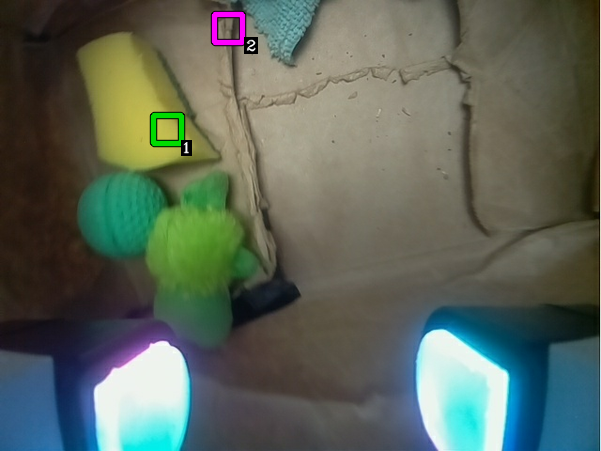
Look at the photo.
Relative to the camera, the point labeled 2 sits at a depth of 125 millimetres.
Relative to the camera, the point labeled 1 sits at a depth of 120 millimetres.
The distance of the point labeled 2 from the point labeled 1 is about 50 millimetres.
